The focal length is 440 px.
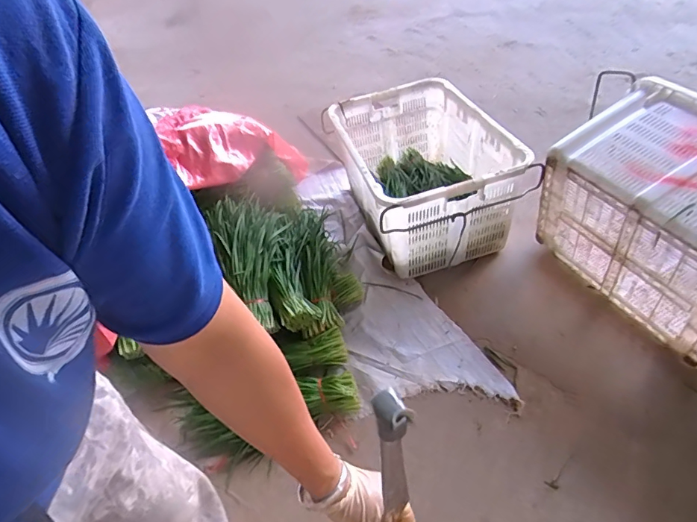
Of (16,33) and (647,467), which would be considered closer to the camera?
(16,33)

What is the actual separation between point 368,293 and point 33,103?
1.227 m

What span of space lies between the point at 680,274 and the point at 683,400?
303 millimetres

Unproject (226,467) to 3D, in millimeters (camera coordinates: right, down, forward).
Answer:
(-290, 490, 1056)

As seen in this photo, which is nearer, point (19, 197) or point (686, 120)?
point (19, 197)

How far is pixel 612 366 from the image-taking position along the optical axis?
3.699 feet

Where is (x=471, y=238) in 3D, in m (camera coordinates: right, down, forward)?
(0.370, -0.069, 1.338)

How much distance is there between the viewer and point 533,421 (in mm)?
1062

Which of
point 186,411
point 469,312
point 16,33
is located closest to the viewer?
point 16,33

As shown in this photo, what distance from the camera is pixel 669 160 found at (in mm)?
1079

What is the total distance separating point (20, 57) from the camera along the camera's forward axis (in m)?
0.170

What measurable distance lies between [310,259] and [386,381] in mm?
408

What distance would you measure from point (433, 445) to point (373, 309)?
0.435 metres

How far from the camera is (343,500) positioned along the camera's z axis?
443 mm

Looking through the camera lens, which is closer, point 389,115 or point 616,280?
point 616,280

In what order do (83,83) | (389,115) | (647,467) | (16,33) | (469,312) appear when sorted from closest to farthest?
(16,33)
(83,83)
(647,467)
(469,312)
(389,115)

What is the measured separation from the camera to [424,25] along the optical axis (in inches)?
98.94

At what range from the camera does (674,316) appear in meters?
1.087

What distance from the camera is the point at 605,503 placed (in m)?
0.917

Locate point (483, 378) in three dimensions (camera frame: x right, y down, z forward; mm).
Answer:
(346, 302, 1142)

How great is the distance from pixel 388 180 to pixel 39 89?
1.421 m

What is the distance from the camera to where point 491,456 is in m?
1.010

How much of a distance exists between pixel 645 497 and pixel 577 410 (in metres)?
0.207
